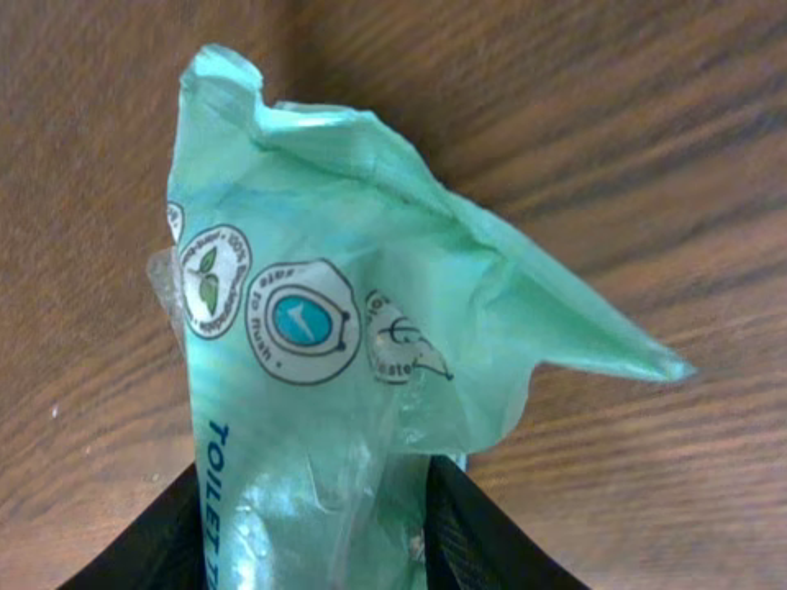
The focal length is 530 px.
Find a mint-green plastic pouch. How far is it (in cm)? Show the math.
Location: (374, 308)
Edge pixels: (202, 518), (457, 196)
Size in pixels = √((457 − 202)² + (518 − 196)²) = 411 px
Real size ≈ 5.6 cm
Distance = focal length × real size ÷ size in pixels = 530 × 5.6 ÷ 411 = 7.2 cm
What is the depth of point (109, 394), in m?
0.158
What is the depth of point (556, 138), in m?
0.082
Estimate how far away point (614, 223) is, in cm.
8.1
